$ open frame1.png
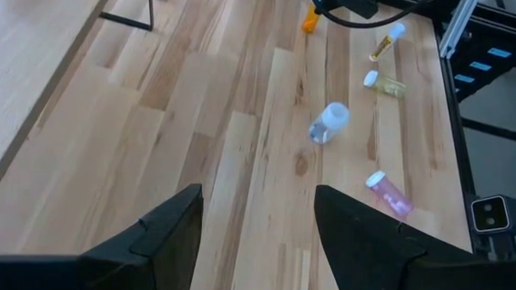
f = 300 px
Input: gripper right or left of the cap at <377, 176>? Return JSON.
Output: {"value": "left"}
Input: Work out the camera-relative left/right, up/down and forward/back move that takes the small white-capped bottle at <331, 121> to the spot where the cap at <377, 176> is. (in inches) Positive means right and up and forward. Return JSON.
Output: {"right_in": 2.7, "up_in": -2.8, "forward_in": 0.8}
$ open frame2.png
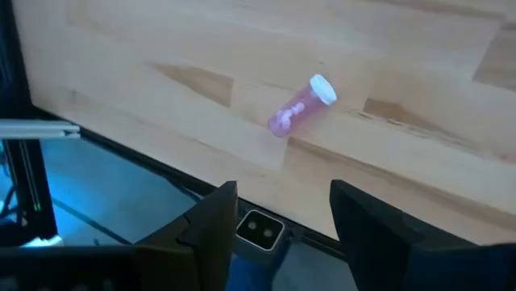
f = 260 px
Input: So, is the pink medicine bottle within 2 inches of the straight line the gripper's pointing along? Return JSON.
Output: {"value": true}
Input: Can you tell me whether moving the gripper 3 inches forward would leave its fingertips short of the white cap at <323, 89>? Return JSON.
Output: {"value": true}
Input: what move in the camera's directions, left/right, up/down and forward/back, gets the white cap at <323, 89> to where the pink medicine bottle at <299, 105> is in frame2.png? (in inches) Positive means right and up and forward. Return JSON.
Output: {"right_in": -0.6, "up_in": -0.3, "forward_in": 1.2}
